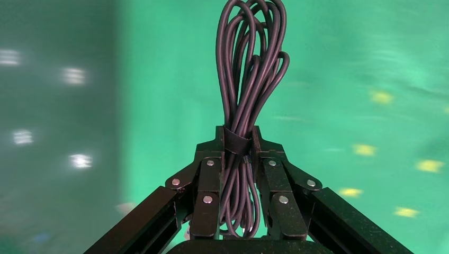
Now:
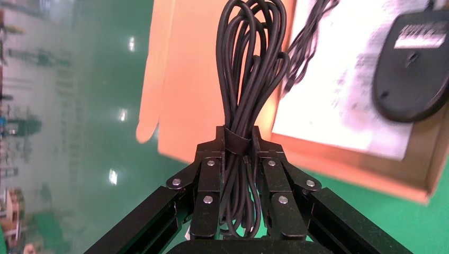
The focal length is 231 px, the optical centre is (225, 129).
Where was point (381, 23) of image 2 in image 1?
out of view
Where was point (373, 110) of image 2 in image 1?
out of view
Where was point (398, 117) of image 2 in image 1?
out of view
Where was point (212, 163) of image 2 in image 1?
on the gripper
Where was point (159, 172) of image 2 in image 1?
[40, 24]
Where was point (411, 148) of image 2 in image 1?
out of view
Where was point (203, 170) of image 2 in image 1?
on the gripper
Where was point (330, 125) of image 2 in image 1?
out of view
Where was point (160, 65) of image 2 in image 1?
out of view
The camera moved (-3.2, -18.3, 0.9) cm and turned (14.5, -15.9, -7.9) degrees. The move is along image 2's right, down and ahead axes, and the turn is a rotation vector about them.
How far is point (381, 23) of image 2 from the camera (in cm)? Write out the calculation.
In image 1: out of view, so can't triangulate
Estimated depth ≈ 23.3 cm
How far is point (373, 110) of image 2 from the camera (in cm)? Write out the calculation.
In image 1: out of view, so can't triangulate
Estimated depth ≈ 23.9 cm
